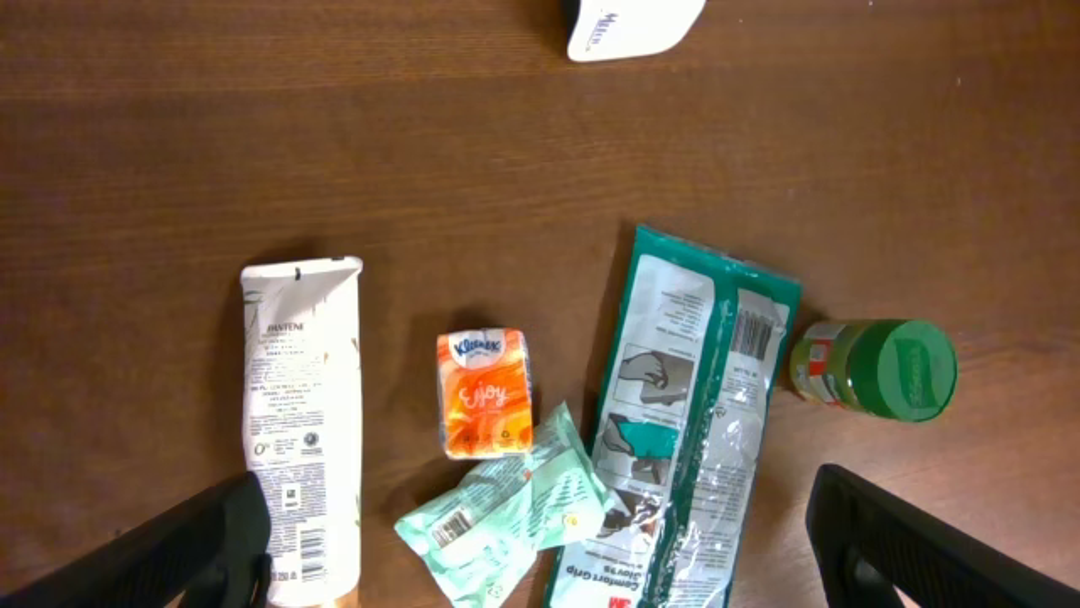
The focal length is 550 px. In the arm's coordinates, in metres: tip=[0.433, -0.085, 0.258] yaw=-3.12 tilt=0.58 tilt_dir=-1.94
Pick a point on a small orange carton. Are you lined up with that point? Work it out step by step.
Small orange carton: at (485, 382)
Going straight down, the gripper lands at: (440, 388)
Error right in the image ≈ 0.026 m
Error up in the image ≈ 0.003 m
Image right, in the arm's axes = (cos(yaw), sin(yaw)) = (cos(-3.12), sin(-3.12)) = (-1.000, -0.022)
Image up, in the arm's axes = (-sin(yaw), cos(yaw)) = (0.022, -1.000)
Move = error right × image right + error up × image up = 0.026 × (-1.000, -0.022) + 0.003 × (0.022, -1.000) = (-0.026, -0.004) m
New position = tip + move = (0.433, -0.085) + (-0.026, -0.004) = (0.407, -0.089) m
Distance to move = √((-0.026)² + (-0.004)²) = 0.026 m
Lined up (within 0.02 m)? 0.026 ≥ 0.02, so no
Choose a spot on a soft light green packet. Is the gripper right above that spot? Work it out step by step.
Soft light green packet: at (523, 507)
Going straight down, the gripper lands at: (440, 388)
Error right in the image ≈ 0.050 m
Error up in the image ≈ -0.071 m
Image right, in the arm's axes = (cos(yaw), sin(yaw)) = (cos(-3.12), sin(-3.12)) = (-1.000, -0.022)
Image up, in the arm's axes = (-sin(yaw), cos(yaw)) = (0.022, -1.000)
Move = error right × image right + error up × image up = 0.050 × (-1.000, -0.022) + (-0.071) × (0.022, -1.000) = (-0.052, 0.070) m
New position = tip + move = (0.433, -0.085) + (-0.052, 0.070) = (0.381, -0.015) m
Distance to move = √((-0.052)² + 0.070²) = 0.087 m
Lined up (within 0.02 m)? 0.087 ≥ 0.02, so no
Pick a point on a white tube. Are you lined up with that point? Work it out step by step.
White tube: at (301, 294)
Going straight down, the gripper lands at: (440, 388)
Error right in the image ≈ -0.081 m
Error up in the image ≈ 0.053 m
Image right, in the arm's axes = (cos(yaw), sin(yaw)) = (cos(-3.12), sin(-3.12)) = (-1.000, -0.022)
Image up, in the arm's axes = (-sin(yaw), cos(yaw)) = (0.022, -1.000)
Move = error right × image right + error up × image up = -0.081 × (-1.000, -0.022) + 0.053 × (0.022, -1.000) = (0.082, -0.051) m
New position = tip + move = (0.433, -0.085) + (0.082, -0.051) = (0.515, -0.136) m
Distance to move = √(0.082² + (-0.051)²) = 0.097 m
Lined up (within 0.02 m)? 0.097 ≥ 0.02, so no
